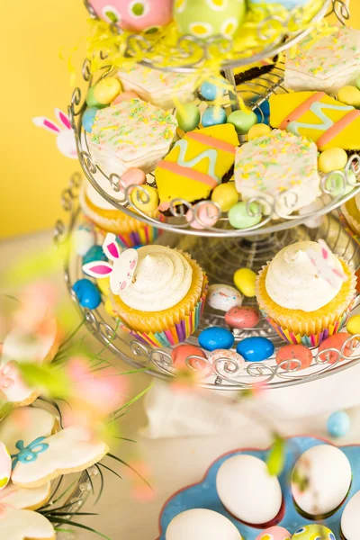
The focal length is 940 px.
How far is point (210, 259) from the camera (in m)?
0.824
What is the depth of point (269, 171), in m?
0.633
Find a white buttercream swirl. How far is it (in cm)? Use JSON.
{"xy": [300, 279], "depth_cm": 68.2}
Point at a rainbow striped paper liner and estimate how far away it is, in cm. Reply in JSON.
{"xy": [312, 337], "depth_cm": 71.2}
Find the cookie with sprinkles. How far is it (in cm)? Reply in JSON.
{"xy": [278, 172], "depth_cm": 63.2}
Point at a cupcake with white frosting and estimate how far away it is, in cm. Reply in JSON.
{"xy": [306, 292], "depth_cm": 68.3}
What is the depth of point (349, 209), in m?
0.781
